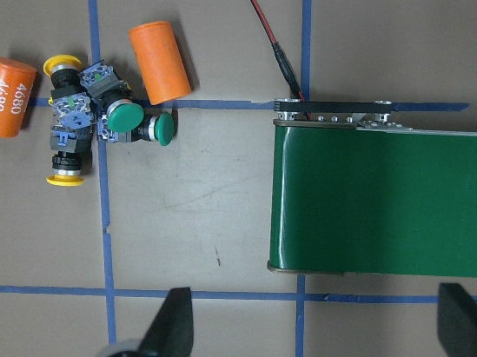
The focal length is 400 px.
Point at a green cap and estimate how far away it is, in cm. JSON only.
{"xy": [165, 122], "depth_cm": 45.6}
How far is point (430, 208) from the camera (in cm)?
40.6
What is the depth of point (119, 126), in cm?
43.4
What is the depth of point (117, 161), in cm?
48.5
